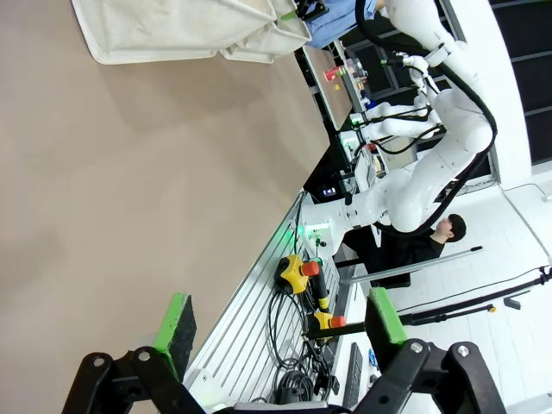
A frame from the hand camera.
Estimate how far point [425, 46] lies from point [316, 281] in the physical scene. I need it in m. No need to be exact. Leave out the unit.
0.70
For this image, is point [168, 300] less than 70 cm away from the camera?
Yes.
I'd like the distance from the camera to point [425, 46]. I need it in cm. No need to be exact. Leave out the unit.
48
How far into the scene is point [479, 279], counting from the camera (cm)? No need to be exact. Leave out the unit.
244
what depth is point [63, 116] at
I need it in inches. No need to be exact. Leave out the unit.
9
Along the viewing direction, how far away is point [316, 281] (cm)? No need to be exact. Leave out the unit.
93
